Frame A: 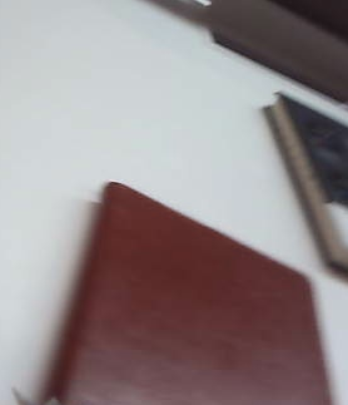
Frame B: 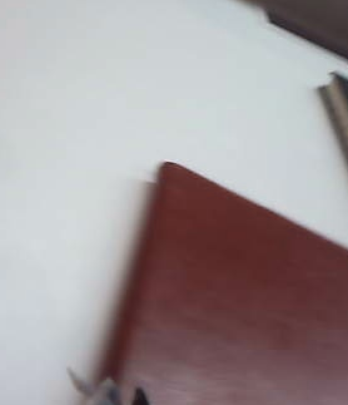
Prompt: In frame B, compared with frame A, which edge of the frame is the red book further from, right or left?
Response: left

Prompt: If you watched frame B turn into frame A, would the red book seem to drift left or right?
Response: left

